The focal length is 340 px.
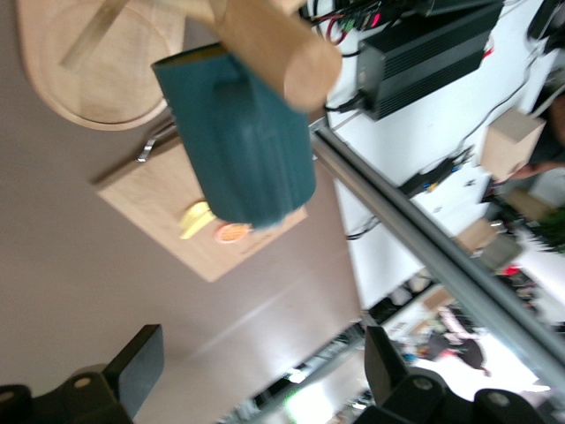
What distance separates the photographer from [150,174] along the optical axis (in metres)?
0.437

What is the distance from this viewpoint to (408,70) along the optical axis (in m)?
0.519

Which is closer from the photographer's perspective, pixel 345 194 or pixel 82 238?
pixel 82 238

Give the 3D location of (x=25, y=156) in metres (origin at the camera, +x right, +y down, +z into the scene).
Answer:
(-0.274, -0.062, 0.357)

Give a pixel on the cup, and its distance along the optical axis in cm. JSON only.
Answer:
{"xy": [243, 142], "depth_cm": 14.5}

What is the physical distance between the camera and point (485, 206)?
1.521 meters

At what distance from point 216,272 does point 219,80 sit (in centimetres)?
57.5

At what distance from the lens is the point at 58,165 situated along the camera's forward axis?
382mm

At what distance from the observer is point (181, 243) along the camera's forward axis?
0.559 m

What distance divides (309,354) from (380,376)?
5.193 ft

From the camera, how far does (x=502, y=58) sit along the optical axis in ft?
2.463

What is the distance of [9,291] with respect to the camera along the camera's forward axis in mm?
457

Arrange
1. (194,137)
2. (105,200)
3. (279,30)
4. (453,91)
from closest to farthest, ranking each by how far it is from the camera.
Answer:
(279,30), (194,137), (105,200), (453,91)

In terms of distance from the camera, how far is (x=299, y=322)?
3.964 feet

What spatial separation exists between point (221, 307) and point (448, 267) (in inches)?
22.11

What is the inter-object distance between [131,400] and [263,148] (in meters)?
0.109

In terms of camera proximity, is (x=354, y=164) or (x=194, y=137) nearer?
(x=194, y=137)

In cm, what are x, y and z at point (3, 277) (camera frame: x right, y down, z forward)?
(-36.5, 8.0, 43.9)
